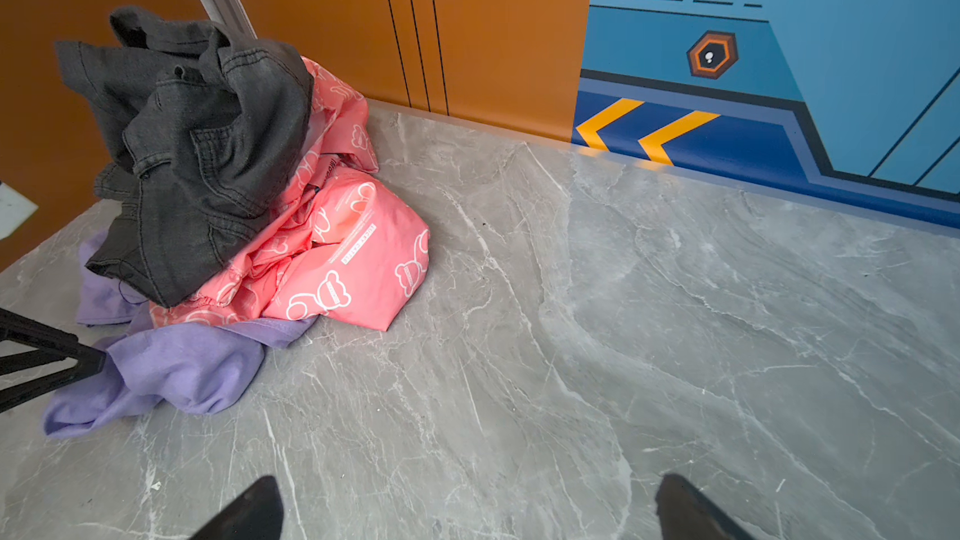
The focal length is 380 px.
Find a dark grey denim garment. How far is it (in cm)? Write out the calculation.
Location: (198, 97)
Endpoints: (141, 293), (194, 21)
Span in pixels = sqrt((194 - 141)^2 + (293 - 21)^2) = 277 px
Actual span: about 23.9 cm
Depth = focal length * actual span / span in pixels = 380 * 23.9 / 277 = 32.8 cm
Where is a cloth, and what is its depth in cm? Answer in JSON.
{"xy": [337, 258], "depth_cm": 33.4}
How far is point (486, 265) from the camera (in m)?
0.406
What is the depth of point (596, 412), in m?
0.307
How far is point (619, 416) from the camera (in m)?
0.304
